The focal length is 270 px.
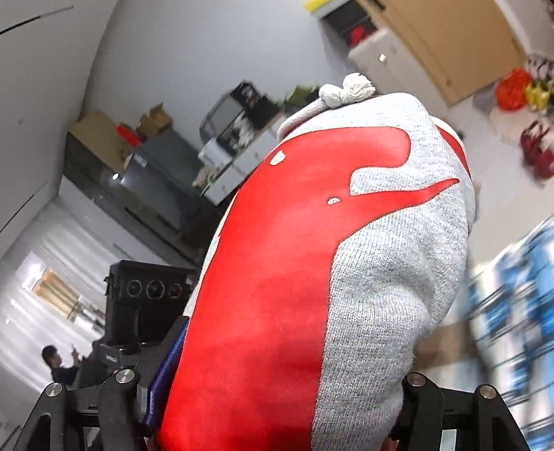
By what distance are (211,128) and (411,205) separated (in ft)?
7.240

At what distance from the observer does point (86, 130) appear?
2098 millimetres

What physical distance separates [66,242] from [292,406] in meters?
3.747

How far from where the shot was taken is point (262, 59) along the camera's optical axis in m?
1.678

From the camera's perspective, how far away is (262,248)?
8.2 centimetres

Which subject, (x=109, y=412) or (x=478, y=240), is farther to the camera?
(x=478, y=240)

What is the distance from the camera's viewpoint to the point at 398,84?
3.859 ft

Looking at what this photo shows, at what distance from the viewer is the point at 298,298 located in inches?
2.71

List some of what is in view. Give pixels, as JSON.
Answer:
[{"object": "knotted white drawcord", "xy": [347, 89]}]

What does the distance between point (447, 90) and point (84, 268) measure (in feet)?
13.434

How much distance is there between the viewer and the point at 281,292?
7.1cm

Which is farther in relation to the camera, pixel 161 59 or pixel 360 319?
pixel 161 59

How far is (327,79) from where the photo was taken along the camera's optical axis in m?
1.667

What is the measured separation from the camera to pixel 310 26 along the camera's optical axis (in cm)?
144.1

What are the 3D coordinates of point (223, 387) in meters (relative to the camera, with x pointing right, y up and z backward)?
(-0.015, -0.044, -0.062)

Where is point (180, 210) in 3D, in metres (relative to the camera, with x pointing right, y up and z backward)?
(-0.861, 0.142, -2.300)

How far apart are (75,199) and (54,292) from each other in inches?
46.20

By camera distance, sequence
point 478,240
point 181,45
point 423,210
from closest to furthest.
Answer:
point 423,210, point 478,240, point 181,45
